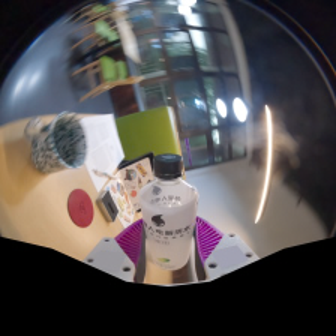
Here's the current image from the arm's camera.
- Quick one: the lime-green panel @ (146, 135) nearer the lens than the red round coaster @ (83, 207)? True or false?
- False
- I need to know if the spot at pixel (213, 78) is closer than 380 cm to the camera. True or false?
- True
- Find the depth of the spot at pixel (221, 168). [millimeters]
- 3042 mm
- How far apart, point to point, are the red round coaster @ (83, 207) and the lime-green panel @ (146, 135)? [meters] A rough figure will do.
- 0.90 m
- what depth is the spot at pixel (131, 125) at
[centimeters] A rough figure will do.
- 105 cm
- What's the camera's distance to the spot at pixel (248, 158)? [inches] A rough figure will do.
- 125 in
